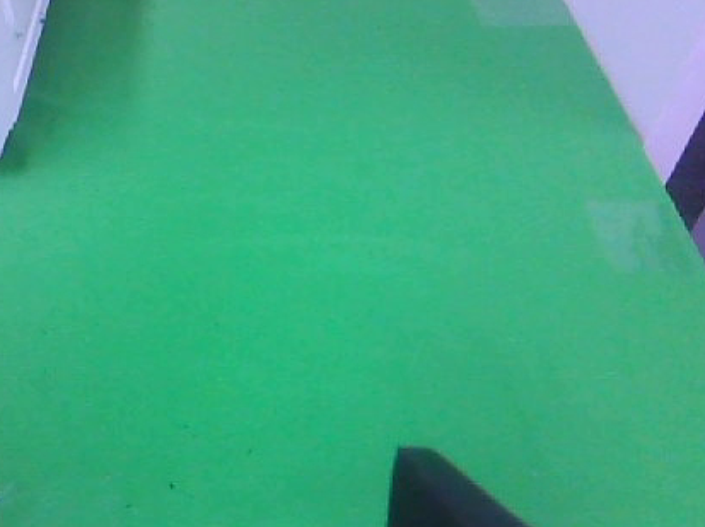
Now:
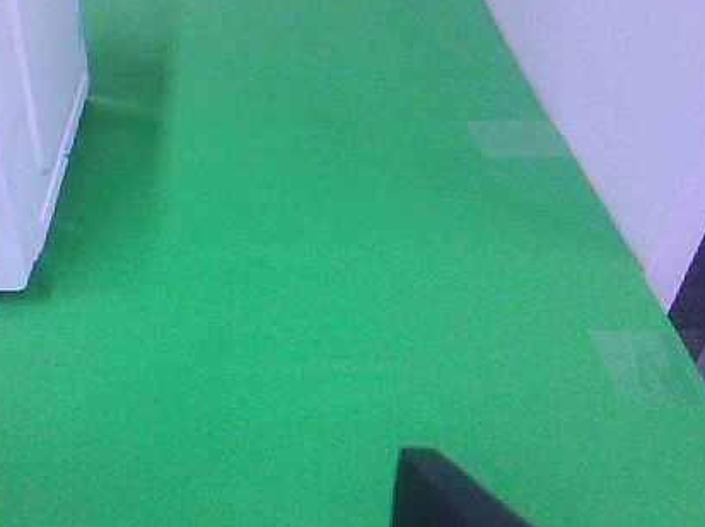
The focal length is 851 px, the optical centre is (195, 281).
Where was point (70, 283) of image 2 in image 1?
[47, 155]
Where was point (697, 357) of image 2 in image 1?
[693, 228]
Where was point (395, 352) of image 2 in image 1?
[384, 224]
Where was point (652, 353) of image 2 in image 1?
[648, 225]
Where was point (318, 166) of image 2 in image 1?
[308, 33]
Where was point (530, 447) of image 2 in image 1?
[519, 318]
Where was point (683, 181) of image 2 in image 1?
[691, 45]
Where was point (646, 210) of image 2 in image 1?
[649, 78]
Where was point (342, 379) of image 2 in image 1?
[329, 252]
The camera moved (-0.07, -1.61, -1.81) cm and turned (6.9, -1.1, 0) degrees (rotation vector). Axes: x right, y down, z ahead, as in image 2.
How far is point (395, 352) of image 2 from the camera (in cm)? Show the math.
Same point in image 1: (384, 224)
Lens distortion: small
Without the rotation = (384, 224) rotated by (-6.9, 1.1, 0) degrees = (401, 327)
Disparity in y = 327 − 352 = -25 px
Pixels from centre = 327 − 281 = 46 px
Depth = (focal length × move down − pixels from centre × move ahead) / disparity = (851 × (-1.61) − 46 × (-1.81)) / (-25) = (-1370.11 − (-83.26)) / (-25) = -1286.85 / (-25) = 51.5 cm
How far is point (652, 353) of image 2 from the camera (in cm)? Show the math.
Same point in image 1: (648, 225)
Lens distortion: small
Without the rotation = (648, 225) rotated by (-6.9, 1.1, 0) degrees = (669, 328)
Disparity in y = 328 − 353 = -25 px
Pixels from centre = 328 − 281 = 47 px
Depth = (focal length × move down − pixels from centre × move ahead) / disparity = (851 × (-1.61) − 47 × (-1.81)) / (-25) = (-1370.11 − (-85.07)) / (-25) = -1285.04 / (-25) = 51.4 cm
